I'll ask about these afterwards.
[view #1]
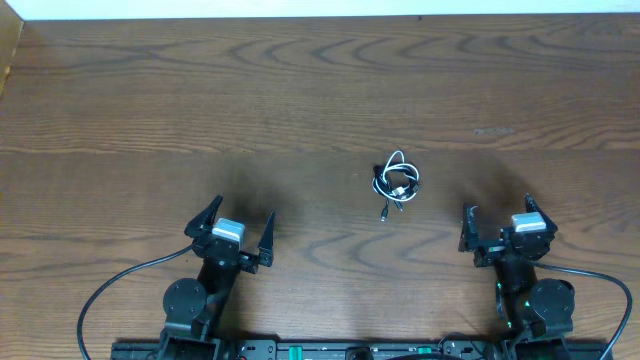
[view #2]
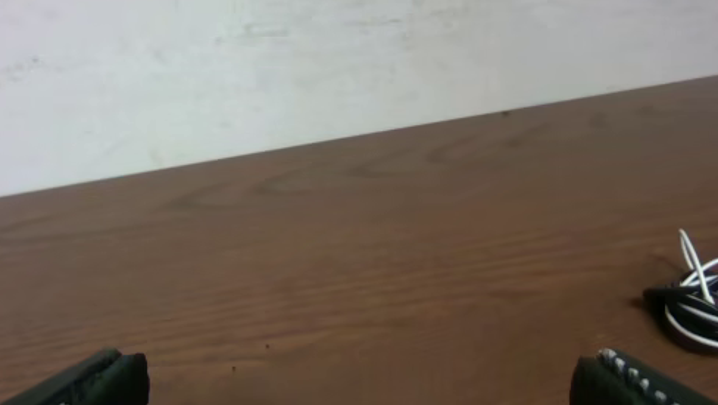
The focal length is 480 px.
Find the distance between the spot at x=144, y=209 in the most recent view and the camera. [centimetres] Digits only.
49.6
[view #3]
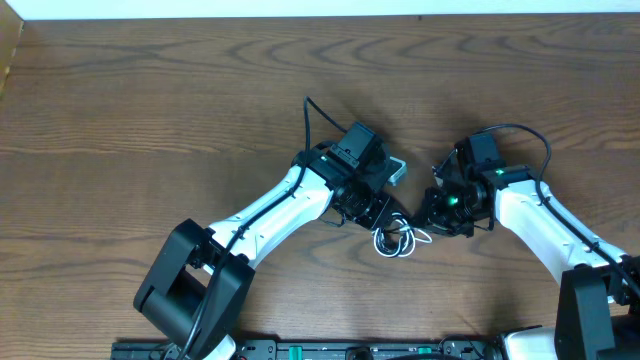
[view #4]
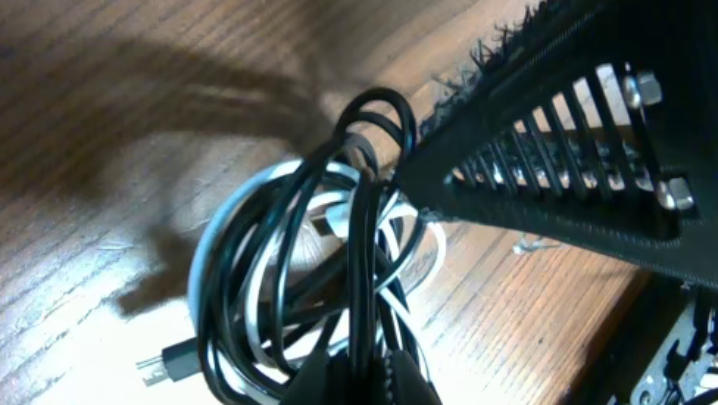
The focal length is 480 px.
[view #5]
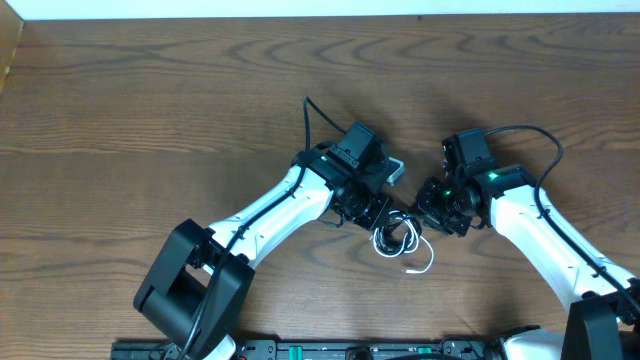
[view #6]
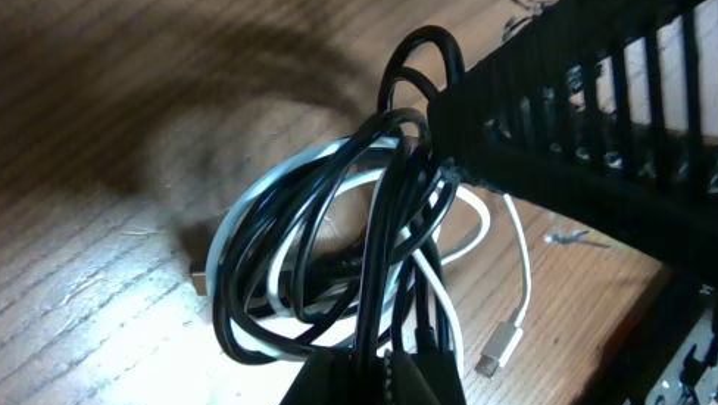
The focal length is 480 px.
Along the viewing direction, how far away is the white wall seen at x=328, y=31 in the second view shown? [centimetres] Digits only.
54.0
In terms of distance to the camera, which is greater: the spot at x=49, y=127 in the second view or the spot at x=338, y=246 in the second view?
spot at x=49, y=127 in the second view
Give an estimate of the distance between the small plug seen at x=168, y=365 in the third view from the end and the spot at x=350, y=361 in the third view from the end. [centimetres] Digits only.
8.3
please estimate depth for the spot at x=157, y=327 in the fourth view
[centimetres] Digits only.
14.9
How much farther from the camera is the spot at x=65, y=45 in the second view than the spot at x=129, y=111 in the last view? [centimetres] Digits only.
34.9
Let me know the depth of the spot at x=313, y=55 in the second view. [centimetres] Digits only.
54.7
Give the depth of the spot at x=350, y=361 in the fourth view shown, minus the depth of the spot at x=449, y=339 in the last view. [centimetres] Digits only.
-5.5
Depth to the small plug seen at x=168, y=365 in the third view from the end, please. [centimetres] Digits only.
14.4
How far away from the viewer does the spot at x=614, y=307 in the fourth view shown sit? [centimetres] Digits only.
29.4
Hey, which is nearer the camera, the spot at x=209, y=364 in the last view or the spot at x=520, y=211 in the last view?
spot at x=209, y=364 in the last view
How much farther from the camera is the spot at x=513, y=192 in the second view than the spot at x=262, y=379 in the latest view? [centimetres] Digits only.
31.5
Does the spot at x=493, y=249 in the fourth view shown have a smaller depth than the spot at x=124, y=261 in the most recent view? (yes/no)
No
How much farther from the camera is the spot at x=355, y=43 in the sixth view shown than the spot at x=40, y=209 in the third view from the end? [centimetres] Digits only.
3.7
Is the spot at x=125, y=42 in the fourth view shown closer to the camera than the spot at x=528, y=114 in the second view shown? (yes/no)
Yes
